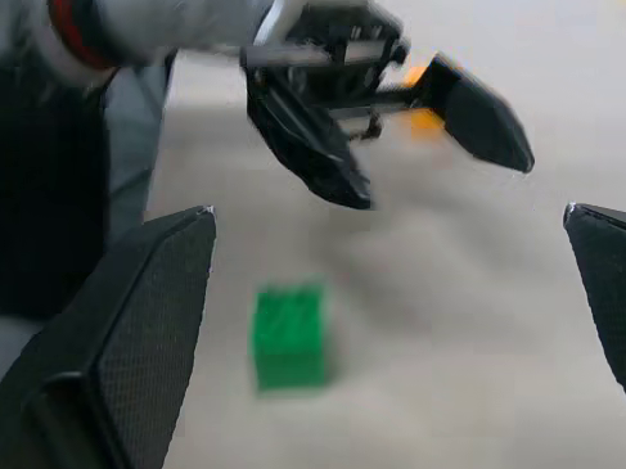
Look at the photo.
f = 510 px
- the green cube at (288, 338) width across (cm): 2.9
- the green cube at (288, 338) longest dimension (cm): 4.2
